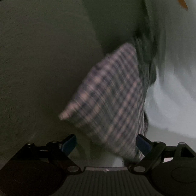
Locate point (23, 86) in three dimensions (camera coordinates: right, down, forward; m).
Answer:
(-0.069, -0.012, 0.088)

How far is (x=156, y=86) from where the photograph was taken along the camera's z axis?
0.542m

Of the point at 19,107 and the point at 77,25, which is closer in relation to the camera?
the point at 19,107

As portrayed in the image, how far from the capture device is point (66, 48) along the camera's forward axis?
120 millimetres

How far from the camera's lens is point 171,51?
0.369 metres

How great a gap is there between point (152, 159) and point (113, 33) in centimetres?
22.6

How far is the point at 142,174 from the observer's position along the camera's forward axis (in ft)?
0.165

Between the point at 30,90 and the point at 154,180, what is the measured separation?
0.120 metres

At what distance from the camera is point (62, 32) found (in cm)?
10.7

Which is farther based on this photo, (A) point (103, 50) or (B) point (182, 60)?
(B) point (182, 60)

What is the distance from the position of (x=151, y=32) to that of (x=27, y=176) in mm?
545

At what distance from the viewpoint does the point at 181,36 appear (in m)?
0.294

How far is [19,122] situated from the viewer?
0.087m

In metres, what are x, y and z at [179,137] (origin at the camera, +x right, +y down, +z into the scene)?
(0.666, 0.312, 0.703)

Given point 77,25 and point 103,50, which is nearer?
point 77,25

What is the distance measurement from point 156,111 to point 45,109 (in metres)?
0.695

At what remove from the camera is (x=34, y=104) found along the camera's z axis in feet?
0.332
